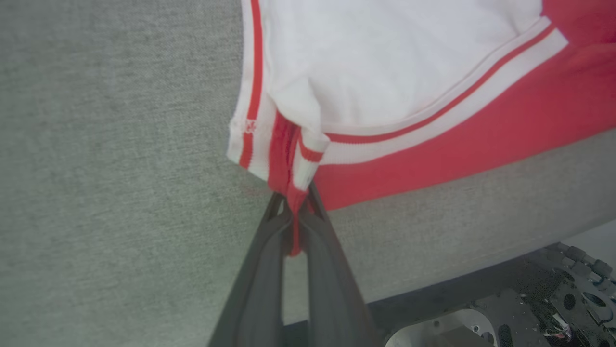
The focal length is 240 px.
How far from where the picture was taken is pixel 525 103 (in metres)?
0.119

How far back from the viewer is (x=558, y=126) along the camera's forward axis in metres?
0.122

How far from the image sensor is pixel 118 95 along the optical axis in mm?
103

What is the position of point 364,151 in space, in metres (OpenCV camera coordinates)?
(0.026, -0.007, 0.108)

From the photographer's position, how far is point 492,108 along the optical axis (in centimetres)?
11.5

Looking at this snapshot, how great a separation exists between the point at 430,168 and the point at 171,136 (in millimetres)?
125

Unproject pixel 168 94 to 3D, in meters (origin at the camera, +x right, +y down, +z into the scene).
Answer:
(-0.064, -0.032, 0.105)

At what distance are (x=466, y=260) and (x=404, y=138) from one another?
0.260 ft

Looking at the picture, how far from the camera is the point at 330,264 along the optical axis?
0.063 metres

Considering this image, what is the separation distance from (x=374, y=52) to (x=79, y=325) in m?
0.191

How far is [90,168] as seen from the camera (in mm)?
101

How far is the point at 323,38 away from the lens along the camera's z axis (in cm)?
11.1

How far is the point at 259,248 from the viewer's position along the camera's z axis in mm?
67

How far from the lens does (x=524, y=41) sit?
0.119 meters

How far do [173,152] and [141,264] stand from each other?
5.4cm

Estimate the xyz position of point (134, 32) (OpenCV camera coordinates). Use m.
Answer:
(-0.080, -0.061, 0.104)

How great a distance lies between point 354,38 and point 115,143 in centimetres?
12.0
